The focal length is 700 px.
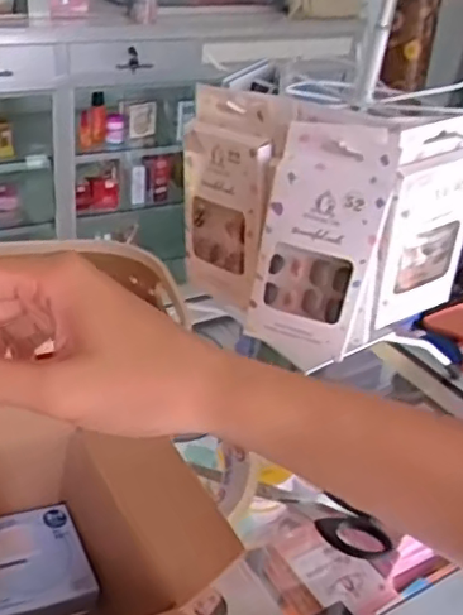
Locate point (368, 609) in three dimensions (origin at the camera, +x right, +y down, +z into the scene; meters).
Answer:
(0.125, 0.278, 0.635)

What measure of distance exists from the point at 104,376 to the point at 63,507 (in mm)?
191

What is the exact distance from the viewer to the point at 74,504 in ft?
1.35

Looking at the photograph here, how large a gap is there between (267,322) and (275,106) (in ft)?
0.45

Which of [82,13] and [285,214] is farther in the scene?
[82,13]

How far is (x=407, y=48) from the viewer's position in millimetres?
2503

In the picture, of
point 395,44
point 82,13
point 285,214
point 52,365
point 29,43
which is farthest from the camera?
point 395,44

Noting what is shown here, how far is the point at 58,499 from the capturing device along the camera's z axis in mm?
416

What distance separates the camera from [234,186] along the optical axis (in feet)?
1.50

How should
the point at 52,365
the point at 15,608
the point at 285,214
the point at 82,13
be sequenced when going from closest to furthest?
the point at 52,365 → the point at 15,608 → the point at 285,214 → the point at 82,13

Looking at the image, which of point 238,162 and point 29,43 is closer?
point 238,162

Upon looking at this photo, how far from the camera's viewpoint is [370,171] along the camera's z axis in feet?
1.38

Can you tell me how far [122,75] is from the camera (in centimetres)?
179.5

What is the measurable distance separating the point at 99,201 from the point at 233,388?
5.906 feet

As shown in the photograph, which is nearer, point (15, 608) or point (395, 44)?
point (15, 608)

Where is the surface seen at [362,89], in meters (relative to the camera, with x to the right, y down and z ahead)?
(0.088, -0.149, 0.502)

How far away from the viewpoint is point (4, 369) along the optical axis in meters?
0.25

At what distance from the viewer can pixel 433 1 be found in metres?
2.41

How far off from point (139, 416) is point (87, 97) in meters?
1.75

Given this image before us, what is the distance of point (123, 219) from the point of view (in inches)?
80.57

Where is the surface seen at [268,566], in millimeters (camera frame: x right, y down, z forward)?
(35, 249, 660)

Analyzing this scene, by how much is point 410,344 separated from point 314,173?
0.812 feet

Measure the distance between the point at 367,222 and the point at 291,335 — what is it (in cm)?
9.2
